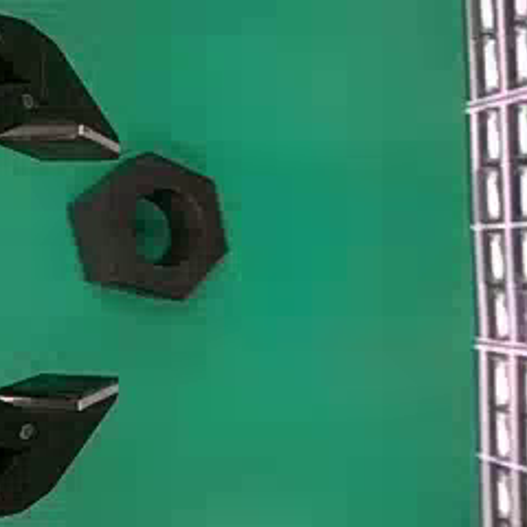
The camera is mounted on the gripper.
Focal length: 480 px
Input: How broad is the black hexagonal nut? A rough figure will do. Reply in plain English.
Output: 90 mm
